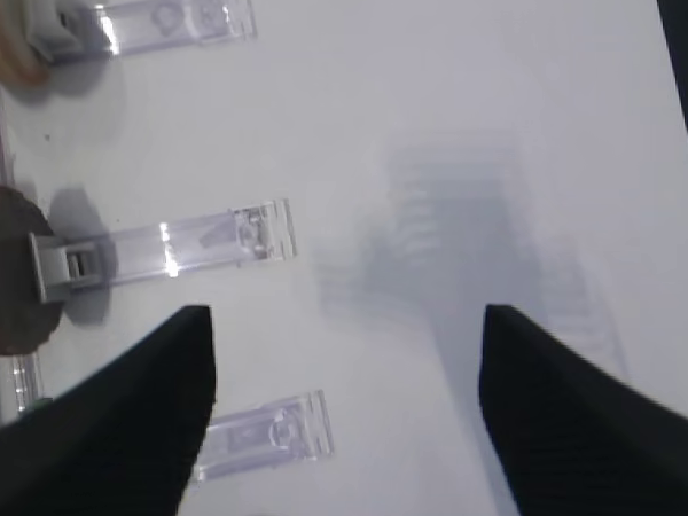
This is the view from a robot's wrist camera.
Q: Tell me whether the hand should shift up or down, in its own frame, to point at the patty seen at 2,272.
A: Down
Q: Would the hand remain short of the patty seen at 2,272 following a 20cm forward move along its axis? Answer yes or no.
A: No
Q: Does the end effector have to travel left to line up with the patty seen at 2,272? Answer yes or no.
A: Yes
